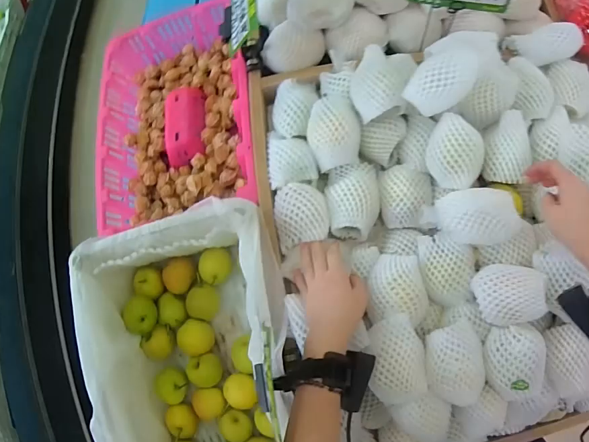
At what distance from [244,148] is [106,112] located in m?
0.289

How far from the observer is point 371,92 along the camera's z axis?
1.739 feet

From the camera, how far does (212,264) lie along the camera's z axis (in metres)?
0.691

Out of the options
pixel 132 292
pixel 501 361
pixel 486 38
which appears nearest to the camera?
pixel 501 361

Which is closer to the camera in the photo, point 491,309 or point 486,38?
point 491,309

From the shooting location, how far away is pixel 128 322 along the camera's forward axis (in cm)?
65.8

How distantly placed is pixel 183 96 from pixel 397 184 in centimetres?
41.5

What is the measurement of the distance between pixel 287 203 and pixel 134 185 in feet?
1.091

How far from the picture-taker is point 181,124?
69.2 centimetres

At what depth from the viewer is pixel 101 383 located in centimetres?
54.2

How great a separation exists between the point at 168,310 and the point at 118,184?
244mm

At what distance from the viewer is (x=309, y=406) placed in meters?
0.370

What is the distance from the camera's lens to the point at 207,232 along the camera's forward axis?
1.879ft

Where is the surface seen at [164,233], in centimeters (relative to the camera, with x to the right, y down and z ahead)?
(-18.7, 1.0, 57.2)

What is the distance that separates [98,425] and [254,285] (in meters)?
0.328

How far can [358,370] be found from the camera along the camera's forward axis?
436mm

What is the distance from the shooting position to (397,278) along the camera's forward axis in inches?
19.50

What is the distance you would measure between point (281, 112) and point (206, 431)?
56.7cm

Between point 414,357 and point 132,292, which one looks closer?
point 414,357

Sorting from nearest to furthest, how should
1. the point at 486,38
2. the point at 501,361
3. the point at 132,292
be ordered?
1. the point at 501,361
2. the point at 486,38
3. the point at 132,292

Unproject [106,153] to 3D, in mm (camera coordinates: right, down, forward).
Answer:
(-330, -127, 656)

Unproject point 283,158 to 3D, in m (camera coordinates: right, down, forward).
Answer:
(-0.019, -0.087, 0.584)
